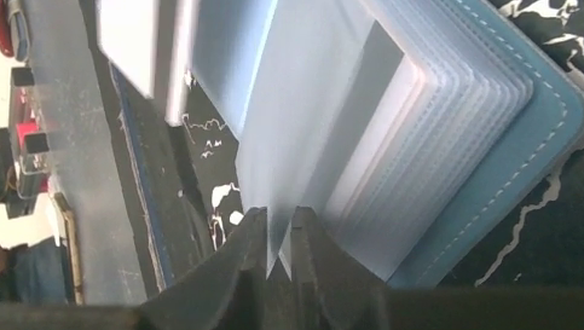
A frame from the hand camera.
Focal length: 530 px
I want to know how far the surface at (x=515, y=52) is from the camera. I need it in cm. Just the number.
10.7

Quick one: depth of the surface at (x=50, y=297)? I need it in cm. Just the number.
104.6

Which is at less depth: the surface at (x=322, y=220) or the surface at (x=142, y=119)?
surface at (x=322, y=220)

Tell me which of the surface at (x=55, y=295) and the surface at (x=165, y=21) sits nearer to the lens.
surface at (x=165, y=21)

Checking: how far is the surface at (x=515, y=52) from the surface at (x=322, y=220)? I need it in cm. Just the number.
6.2

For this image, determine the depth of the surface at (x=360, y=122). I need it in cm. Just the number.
12.0

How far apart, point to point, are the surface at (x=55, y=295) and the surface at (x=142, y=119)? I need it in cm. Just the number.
80.5

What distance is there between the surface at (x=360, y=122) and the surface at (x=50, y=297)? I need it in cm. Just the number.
108.8

